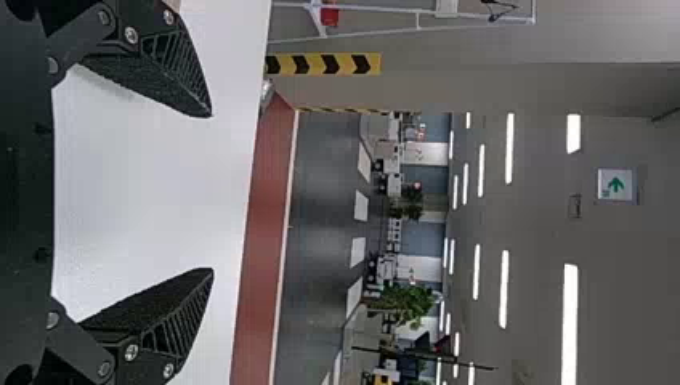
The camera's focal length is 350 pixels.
1. For the log: distance between the spot at pixel 546,297 and the spot at pixel 510,246?
A. 1.65 meters
B. 3.41 meters
C. 7.06 meters
D. 14.59 meters
A
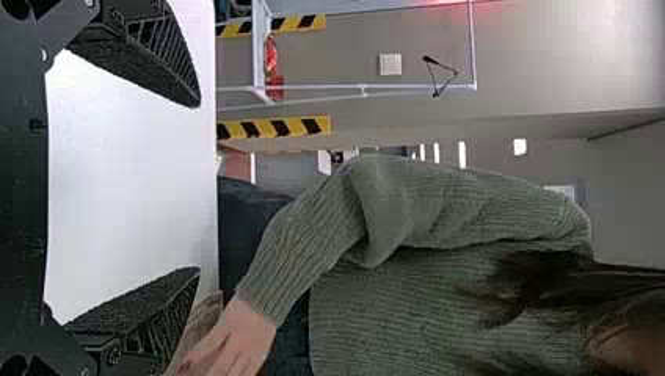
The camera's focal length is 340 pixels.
2. For the log: distance between the spot at pixel 598,220 and the spot at pixel 628,231?
A. 0.42 meters
B. 0.29 meters
C. 0.87 meters
D. 0.60 meters
B
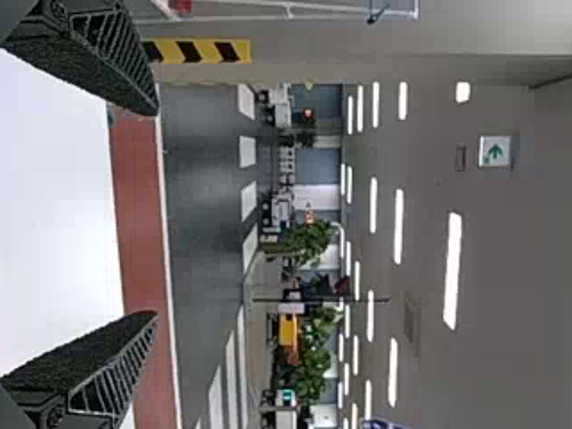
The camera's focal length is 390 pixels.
3. For the log: distance between the spot at pixel 143,170 and the spot at pixel 177,49?
A. 1.03 meters
B. 1.87 meters
C. 3.39 meters
D. 6.14 meters
A
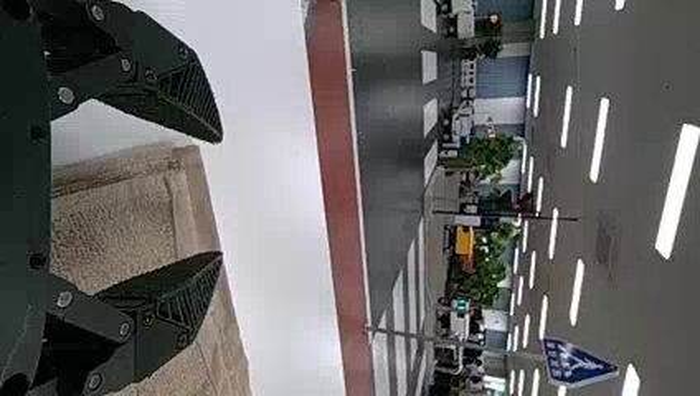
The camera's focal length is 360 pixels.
4. For the log: distance between the spot at pixel 572,251 and the spot at pixel 431,83?
A. 2.96 meters
B. 4.16 meters
B
